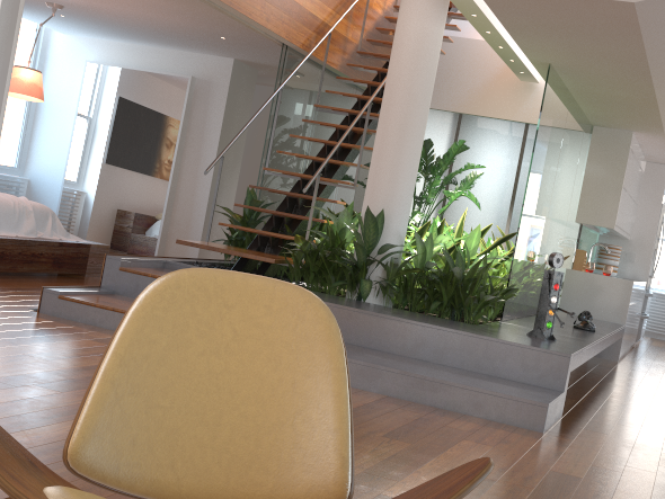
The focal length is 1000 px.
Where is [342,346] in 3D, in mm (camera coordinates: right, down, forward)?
(21, 206, 2131)

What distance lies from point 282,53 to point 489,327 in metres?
3.47

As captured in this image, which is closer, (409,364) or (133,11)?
(409,364)

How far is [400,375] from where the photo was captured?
17.5 feet

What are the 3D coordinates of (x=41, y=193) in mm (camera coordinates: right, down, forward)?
(-3259, -632, 11508)

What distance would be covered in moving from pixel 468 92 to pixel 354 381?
20.1 ft

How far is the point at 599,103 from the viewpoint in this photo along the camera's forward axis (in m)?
8.41

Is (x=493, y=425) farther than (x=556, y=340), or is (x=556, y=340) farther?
(x=556, y=340)

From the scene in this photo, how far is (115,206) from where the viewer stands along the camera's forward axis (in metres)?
11.0

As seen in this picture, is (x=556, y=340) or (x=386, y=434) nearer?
(x=386, y=434)

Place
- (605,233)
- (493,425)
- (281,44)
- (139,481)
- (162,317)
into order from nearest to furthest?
(139,481)
(162,317)
(493,425)
(281,44)
(605,233)

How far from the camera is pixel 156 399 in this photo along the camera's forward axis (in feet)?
6.69

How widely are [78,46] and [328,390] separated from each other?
397 inches

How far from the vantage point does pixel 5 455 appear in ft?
5.37

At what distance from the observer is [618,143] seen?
974cm

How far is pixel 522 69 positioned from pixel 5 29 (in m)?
7.65

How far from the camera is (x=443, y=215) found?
11.0 meters

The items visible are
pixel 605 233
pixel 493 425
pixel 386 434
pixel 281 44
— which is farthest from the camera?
pixel 605 233

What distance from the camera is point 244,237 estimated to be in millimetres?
7922

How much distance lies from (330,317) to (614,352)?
8060mm

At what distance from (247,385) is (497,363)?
384 cm

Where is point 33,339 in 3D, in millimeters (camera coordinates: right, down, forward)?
(-1511, 458, 5195)

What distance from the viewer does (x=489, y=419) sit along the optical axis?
5162mm
